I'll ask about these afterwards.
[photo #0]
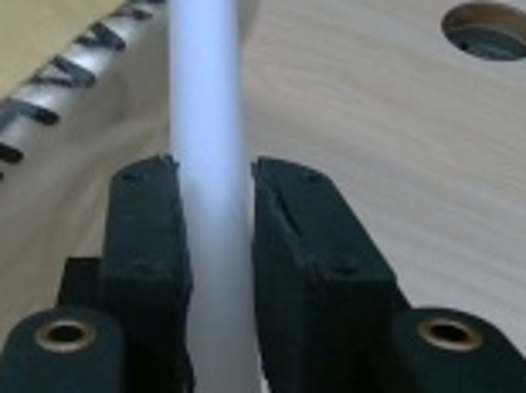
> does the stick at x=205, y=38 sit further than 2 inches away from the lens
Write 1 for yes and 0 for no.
1
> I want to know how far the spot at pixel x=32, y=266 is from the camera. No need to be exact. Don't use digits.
six inches
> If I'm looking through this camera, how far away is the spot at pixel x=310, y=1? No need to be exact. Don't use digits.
sixteen inches
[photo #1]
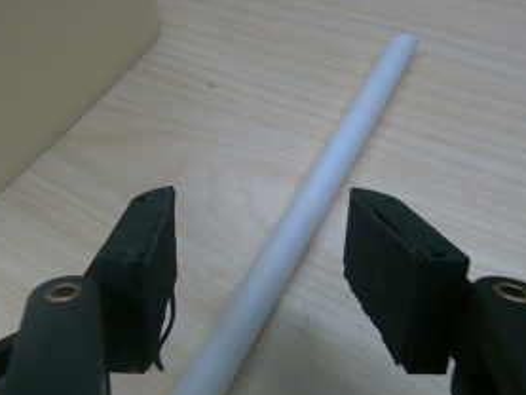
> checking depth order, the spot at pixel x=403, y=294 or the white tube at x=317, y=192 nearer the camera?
the spot at pixel x=403, y=294
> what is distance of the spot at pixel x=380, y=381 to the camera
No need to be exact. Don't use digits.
five inches
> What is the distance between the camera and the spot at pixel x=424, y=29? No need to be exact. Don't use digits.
eight inches
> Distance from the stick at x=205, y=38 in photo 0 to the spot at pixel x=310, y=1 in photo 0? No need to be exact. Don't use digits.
eleven inches
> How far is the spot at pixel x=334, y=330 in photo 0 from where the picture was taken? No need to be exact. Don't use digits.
three inches
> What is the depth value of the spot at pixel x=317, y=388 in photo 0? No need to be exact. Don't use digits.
three inches
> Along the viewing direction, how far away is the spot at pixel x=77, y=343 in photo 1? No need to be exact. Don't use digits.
two inches
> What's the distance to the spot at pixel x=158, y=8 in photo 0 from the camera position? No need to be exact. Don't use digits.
six inches
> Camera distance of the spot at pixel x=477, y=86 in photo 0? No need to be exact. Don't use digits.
fourteen inches
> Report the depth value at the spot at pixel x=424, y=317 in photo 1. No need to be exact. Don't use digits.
three inches
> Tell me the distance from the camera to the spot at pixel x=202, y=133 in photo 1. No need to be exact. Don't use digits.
seven inches
